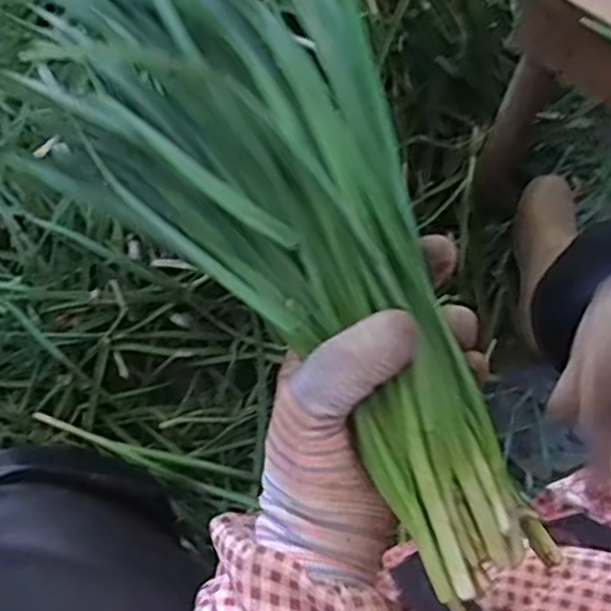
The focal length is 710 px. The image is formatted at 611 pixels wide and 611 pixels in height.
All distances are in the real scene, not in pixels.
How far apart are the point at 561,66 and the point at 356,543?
0.46m

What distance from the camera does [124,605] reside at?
0.34 meters

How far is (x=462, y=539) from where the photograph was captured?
275 millimetres

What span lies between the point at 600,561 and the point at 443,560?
5.12 inches

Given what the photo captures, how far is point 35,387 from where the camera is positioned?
769 millimetres

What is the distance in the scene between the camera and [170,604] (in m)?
0.36

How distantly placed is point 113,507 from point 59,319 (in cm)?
41.5

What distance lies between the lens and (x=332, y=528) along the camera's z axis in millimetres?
297

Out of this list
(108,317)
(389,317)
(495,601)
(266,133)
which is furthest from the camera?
(108,317)

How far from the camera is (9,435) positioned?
764 mm

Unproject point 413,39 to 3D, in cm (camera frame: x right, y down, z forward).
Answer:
(11.1, -27.3, 74.2)

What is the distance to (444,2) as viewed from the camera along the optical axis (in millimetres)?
752

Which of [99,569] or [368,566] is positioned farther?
[99,569]

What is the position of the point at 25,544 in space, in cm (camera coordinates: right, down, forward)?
(-13.3, 11.4, 33.6)

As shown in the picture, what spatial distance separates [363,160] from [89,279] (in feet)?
1.68

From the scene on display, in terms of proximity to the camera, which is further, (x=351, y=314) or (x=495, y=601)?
(x=495, y=601)

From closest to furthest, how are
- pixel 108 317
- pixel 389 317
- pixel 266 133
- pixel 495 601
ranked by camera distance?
pixel 389 317 < pixel 266 133 < pixel 495 601 < pixel 108 317

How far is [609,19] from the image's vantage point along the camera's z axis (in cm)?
50.2

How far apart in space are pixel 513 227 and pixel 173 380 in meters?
0.45

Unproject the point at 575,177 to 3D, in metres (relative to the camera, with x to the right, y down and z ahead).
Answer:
(0.359, -0.170, 0.949)

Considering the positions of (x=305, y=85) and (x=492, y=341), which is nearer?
(x=305, y=85)

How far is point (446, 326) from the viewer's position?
0.29 m

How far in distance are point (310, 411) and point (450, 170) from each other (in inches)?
23.07
